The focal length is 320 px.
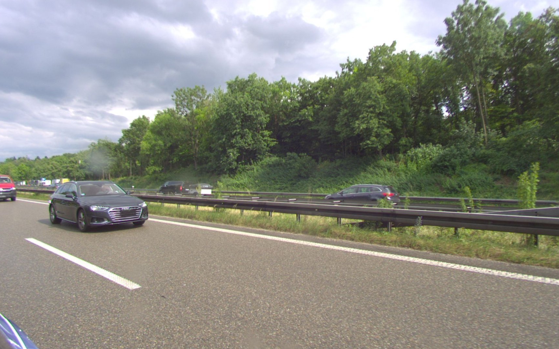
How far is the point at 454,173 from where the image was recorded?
30812 mm

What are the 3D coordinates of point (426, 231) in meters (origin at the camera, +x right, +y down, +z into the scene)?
(3.53, 1.32, 7.85)

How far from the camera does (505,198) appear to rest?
25.4 m

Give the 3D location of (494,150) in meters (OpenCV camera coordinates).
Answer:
(19.66, -2.13, 30.05)

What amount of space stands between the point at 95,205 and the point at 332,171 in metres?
31.4

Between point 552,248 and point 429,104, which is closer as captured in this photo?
point 552,248

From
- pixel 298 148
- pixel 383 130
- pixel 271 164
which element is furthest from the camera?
pixel 298 148

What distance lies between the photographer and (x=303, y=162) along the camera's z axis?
137 ft

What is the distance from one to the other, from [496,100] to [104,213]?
4473 cm

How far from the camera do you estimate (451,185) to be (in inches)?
1144

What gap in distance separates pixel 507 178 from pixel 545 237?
25947 mm

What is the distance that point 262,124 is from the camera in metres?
49.7

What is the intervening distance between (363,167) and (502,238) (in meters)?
30.8

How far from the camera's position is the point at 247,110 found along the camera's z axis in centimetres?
4853

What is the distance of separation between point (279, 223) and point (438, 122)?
4274cm

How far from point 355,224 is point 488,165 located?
2665cm

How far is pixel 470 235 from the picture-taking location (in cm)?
686

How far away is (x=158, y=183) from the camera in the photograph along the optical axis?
6263 centimetres

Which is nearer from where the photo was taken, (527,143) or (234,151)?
(527,143)

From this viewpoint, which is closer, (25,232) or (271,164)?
(25,232)

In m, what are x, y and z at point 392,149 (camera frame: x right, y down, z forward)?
(15.73, -3.44, 45.45)

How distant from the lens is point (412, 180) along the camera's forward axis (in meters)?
31.6

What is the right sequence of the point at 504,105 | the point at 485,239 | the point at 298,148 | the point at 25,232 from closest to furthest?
the point at 485,239, the point at 25,232, the point at 504,105, the point at 298,148
